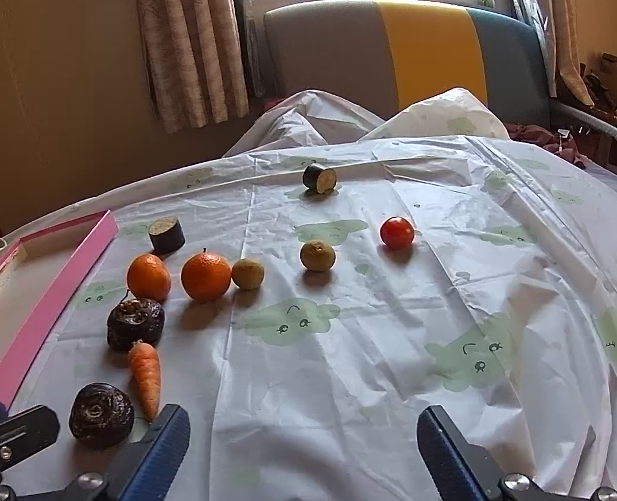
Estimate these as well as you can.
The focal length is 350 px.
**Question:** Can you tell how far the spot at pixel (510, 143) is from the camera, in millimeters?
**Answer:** about 551 mm

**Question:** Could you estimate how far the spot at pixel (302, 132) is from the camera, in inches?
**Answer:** about 28.3 in

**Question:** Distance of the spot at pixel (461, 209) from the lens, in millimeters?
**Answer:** about 357 mm

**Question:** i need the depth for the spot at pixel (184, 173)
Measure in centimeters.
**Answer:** about 49.6 cm

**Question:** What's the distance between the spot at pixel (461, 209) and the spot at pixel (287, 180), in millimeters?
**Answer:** about 218 mm

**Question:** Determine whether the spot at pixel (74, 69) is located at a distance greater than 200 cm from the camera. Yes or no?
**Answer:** no

